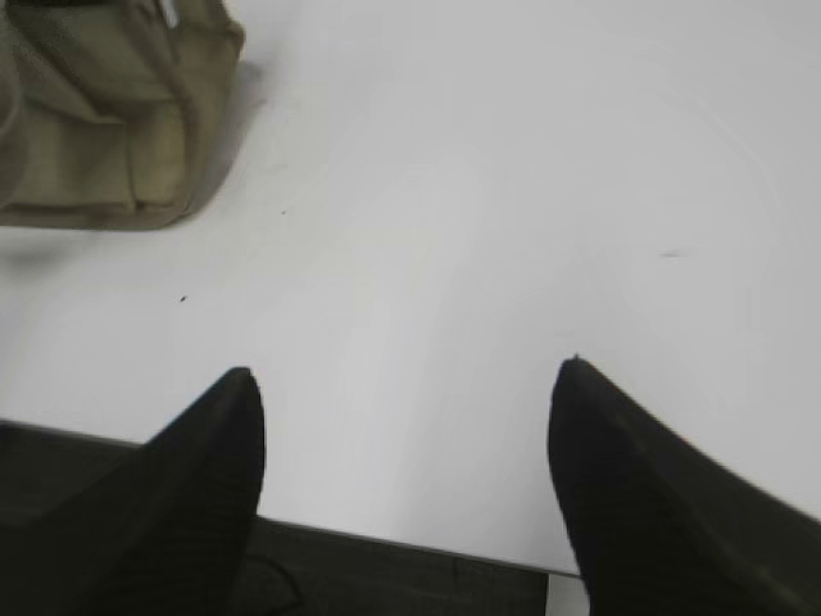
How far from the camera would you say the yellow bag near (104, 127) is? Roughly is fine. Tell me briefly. Close to 35 centimeters.
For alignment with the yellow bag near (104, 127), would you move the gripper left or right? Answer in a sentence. I'd say left.
